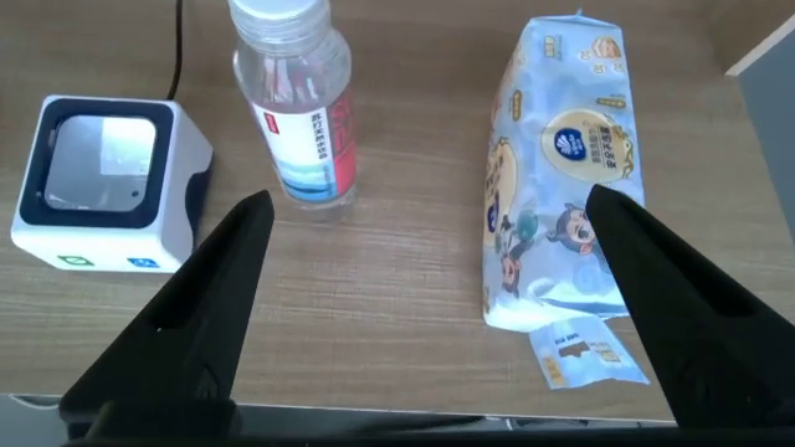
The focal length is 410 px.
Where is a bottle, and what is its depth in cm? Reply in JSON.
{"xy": [291, 62], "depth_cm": 18.4}
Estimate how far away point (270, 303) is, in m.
0.33
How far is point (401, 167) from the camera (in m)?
0.38
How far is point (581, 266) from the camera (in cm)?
24.6
